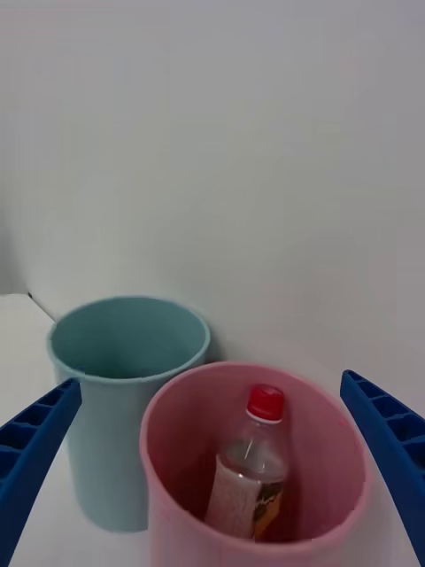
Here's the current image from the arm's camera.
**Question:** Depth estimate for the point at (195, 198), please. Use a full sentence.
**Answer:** The photo places the point at (195, 198) at a depth of 37.5cm.

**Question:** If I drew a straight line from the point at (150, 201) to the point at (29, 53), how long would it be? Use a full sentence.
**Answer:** The actual distance between the point at (150, 201) and the point at (29, 53) is close to 37.8cm.

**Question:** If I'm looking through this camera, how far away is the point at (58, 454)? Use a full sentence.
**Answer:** The distance between the lens and the point at (58, 454) is 47.3cm.

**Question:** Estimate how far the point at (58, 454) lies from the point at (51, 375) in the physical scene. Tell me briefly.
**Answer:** The point at (51, 375) and the point at (58, 454) are 17.7cm apart.

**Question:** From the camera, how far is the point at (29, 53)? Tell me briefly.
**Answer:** The point at (29, 53) sits 56.2cm from the camera.

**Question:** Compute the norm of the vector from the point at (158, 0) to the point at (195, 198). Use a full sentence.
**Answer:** The vector from the point at (158, 0) to the point at (195, 198) has a length of 19.7cm.

